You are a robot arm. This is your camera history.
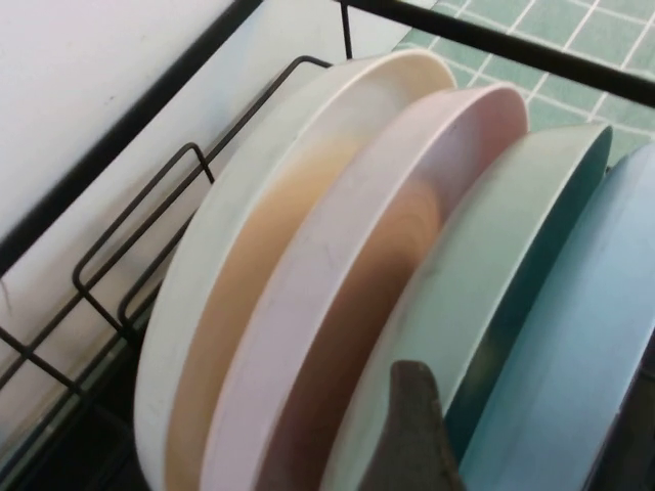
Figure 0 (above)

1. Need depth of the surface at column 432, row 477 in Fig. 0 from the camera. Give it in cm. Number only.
7.7
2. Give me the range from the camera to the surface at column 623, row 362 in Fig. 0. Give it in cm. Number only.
11.7
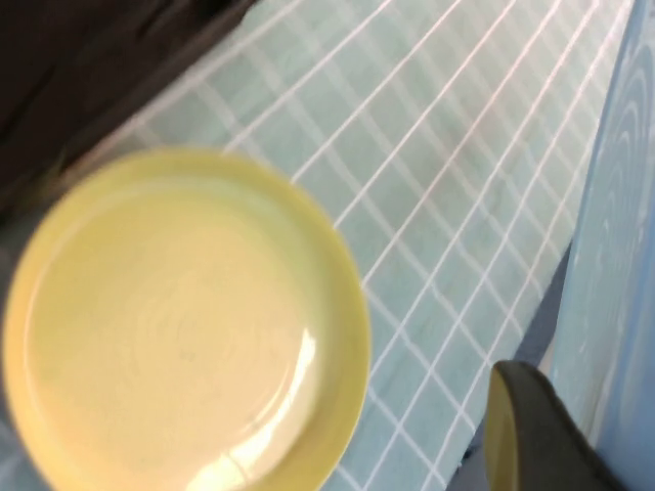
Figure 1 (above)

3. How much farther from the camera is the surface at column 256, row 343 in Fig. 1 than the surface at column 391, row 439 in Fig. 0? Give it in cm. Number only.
24.9
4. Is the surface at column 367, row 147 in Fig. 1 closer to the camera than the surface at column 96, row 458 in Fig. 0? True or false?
False
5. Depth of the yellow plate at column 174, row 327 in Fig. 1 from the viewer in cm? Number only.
30.5
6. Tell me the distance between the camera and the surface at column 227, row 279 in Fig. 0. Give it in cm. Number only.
14.9
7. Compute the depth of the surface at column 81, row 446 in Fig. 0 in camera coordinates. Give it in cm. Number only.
35.4
